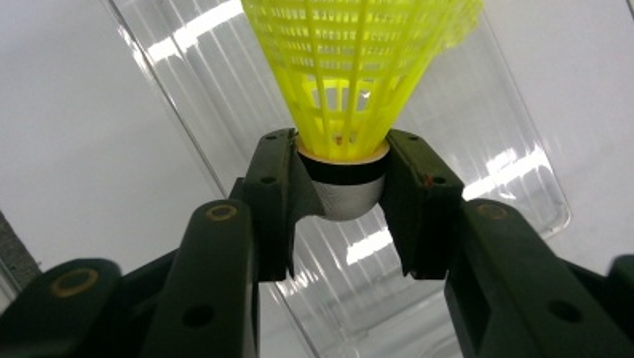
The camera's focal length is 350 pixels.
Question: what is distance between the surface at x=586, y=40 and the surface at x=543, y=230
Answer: The real-world distance between the surface at x=586, y=40 and the surface at x=543, y=230 is approximately 0.111 meters.

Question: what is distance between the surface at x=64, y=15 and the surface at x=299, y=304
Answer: The real-world distance between the surface at x=64, y=15 and the surface at x=299, y=304 is approximately 0.191 meters.

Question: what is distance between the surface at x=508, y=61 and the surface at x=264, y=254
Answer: The real-world distance between the surface at x=508, y=61 and the surface at x=264, y=254 is approximately 0.180 meters.

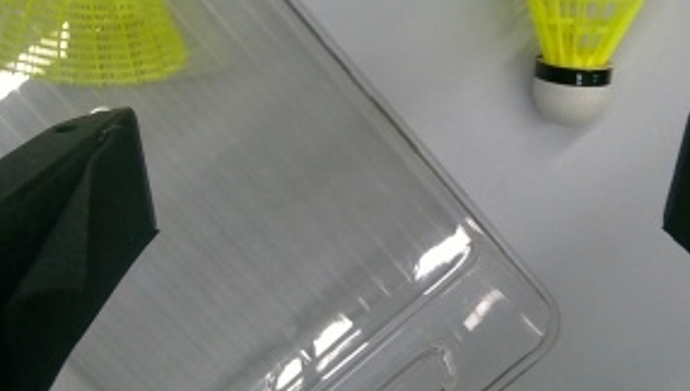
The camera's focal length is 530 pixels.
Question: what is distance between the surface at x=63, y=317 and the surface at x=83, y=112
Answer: The real-world distance between the surface at x=63, y=317 and the surface at x=83, y=112 is approximately 0.145 meters.

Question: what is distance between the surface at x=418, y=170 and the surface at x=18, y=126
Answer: The real-world distance between the surface at x=418, y=170 and the surface at x=18, y=126 is approximately 0.147 meters.

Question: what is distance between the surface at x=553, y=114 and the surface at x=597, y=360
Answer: The real-world distance between the surface at x=553, y=114 and the surface at x=597, y=360 is approximately 0.108 meters.

